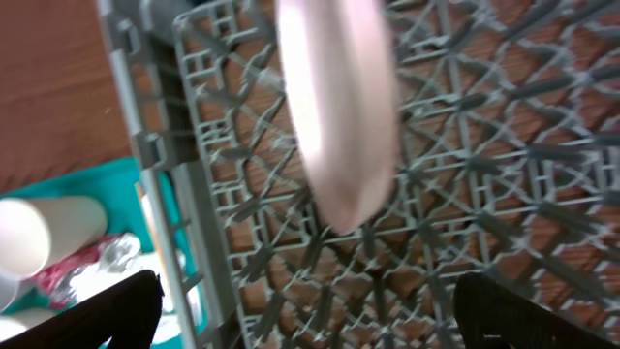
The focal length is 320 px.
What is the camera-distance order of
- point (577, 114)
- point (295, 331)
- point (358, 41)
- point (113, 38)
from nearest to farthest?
point (358, 41) < point (113, 38) < point (577, 114) < point (295, 331)

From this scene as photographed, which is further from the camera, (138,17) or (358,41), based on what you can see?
(138,17)

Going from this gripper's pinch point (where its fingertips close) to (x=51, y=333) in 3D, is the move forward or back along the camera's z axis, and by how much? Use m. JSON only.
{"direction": "back", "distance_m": 0.036}

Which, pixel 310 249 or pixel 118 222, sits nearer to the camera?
pixel 310 249

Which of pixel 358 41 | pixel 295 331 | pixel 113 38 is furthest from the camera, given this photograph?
pixel 295 331

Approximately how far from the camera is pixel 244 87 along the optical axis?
32.0 centimetres

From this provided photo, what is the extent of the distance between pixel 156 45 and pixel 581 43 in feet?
1.263

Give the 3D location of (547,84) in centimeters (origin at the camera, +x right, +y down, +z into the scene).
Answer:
(17.8, -6.5, 23.1)

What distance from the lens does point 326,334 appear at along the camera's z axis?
0.339m

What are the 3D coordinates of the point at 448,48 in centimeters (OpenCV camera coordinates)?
(12.6, -11.1, 27.9)

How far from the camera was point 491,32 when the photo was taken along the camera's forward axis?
0.930 ft

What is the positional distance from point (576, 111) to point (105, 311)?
14.52 inches

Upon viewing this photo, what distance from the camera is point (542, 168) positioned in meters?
0.280

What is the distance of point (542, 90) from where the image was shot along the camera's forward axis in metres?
0.240

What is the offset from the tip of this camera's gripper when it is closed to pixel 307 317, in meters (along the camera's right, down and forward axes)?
(0.000, 0.123, 0.247)

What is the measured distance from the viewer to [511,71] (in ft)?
0.937

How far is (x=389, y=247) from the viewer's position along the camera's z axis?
318 mm

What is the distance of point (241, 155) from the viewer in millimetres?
322

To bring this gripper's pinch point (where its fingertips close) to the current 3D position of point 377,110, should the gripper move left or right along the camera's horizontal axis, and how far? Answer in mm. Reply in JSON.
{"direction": "right", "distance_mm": 26}

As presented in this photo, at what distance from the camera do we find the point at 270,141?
12.95 inches

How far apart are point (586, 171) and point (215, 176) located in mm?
353

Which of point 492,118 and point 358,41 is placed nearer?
point 358,41

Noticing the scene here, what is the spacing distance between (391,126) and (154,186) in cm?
20.5

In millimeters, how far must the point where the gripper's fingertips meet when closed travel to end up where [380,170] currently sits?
59

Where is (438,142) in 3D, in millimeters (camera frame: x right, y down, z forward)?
(125, -29, 298)

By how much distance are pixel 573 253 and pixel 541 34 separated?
204mm

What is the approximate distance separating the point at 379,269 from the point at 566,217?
165 mm
